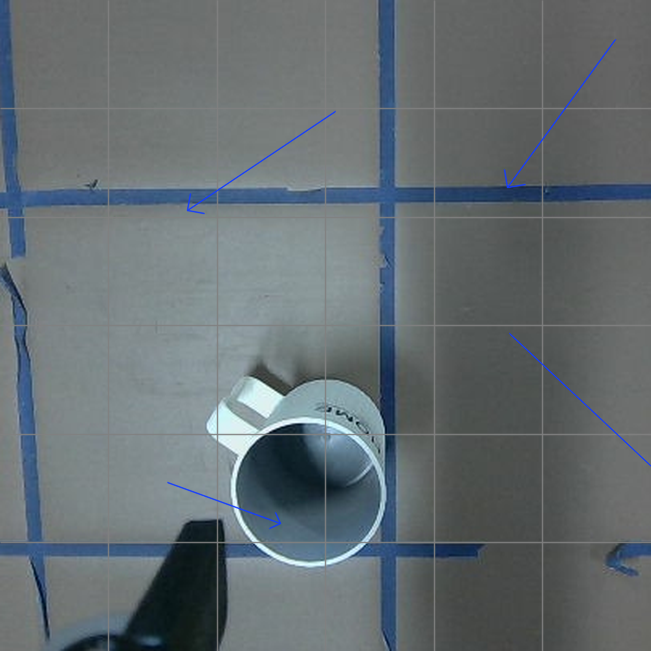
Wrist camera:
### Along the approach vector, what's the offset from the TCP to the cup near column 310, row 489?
31.2 cm

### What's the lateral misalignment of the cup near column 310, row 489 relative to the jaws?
left 6.4 cm

